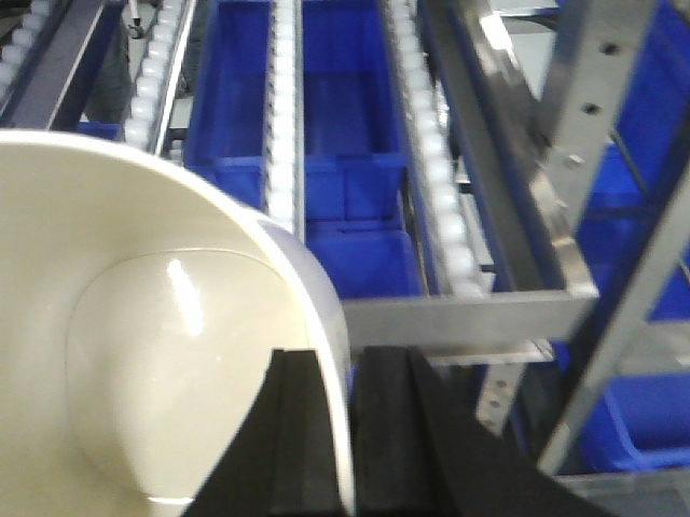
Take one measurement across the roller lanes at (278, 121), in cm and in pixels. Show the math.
True size ≈ 3.8 cm
Endpoints: (266, 121), (303, 121)
Size in pixels = 303 - 266 = 37 px
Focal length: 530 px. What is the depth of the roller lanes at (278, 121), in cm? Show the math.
Distance = focal length · true size / size in pixels = 530 · 3.8 / 37 = 54.4 cm
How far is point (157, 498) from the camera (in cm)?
17.6
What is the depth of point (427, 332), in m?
0.417
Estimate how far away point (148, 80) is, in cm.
58.5
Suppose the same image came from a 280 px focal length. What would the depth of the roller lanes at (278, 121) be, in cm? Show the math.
Distance = focal length · true size / size in pixels = 280 · 3.8 / 37 = 28.8 cm
